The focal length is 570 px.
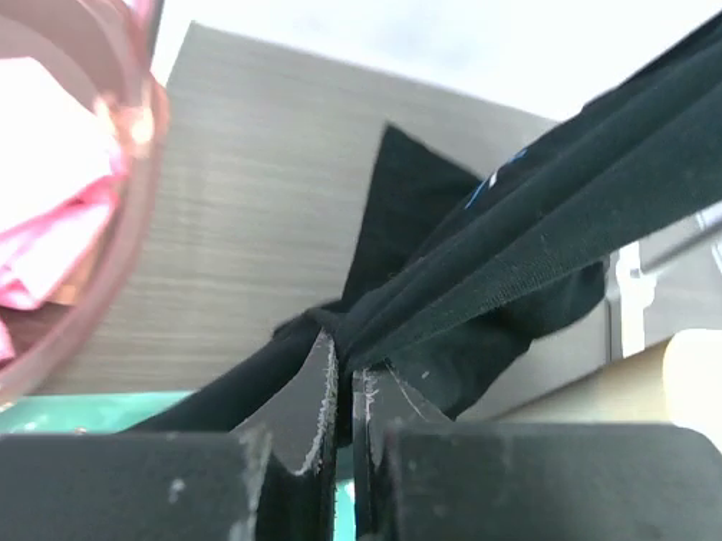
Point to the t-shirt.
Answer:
(549, 251)

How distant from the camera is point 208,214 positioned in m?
0.52

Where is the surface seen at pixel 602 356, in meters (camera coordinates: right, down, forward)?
(0.268, 0.096, 0.623)

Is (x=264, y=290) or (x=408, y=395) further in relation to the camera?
(x=264, y=290)

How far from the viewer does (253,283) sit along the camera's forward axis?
0.50 meters

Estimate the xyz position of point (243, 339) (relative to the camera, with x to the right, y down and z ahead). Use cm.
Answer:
(-9.8, 5.7, 46.8)

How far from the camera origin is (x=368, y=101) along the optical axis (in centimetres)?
67.9

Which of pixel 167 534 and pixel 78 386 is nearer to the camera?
pixel 167 534

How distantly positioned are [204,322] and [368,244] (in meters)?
0.18

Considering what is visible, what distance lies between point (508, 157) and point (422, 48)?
6.94 inches

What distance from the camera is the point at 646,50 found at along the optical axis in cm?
74.4

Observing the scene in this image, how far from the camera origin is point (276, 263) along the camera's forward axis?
0.52 meters

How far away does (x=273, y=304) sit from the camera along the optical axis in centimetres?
49.6

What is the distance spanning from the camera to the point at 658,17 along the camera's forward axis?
70.0 centimetres

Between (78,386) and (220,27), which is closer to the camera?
(78,386)

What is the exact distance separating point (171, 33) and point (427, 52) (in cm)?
30.7

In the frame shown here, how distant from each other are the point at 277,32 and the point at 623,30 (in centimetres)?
43.5

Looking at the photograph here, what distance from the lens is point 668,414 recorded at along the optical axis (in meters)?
0.23
